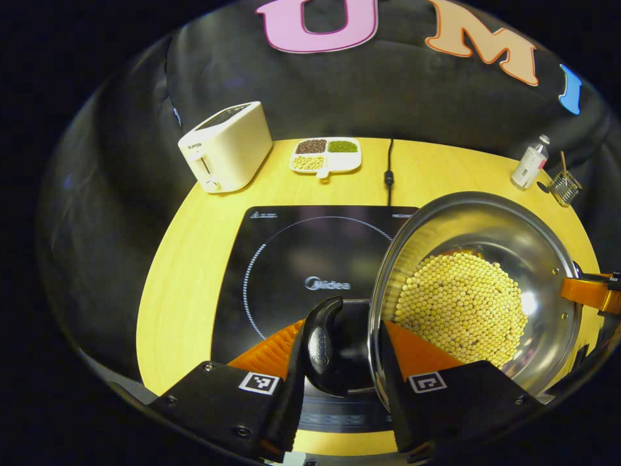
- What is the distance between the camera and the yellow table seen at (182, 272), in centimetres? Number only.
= 32.0
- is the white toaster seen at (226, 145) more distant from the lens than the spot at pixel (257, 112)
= No
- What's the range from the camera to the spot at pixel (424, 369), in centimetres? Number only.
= 6.4
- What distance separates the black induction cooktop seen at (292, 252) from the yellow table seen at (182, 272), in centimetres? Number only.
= 23.0
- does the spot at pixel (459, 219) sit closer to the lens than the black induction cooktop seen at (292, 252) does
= Yes
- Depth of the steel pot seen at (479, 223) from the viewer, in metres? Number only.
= 0.161
